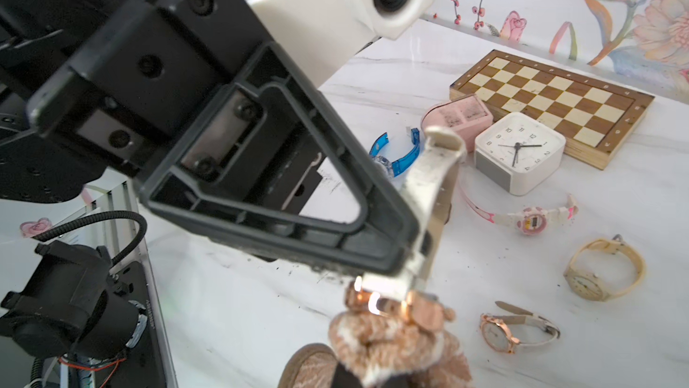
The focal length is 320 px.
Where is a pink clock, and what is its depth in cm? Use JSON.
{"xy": [459, 116], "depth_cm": 44.0}
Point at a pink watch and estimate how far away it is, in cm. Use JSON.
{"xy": [529, 219], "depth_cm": 35.6}
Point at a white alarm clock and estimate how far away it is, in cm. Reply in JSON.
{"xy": [517, 150], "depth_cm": 40.5}
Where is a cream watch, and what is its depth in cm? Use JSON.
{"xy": [603, 268], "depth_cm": 32.5}
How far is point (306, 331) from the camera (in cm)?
35.6
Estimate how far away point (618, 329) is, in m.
0.290
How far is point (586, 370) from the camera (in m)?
0.278
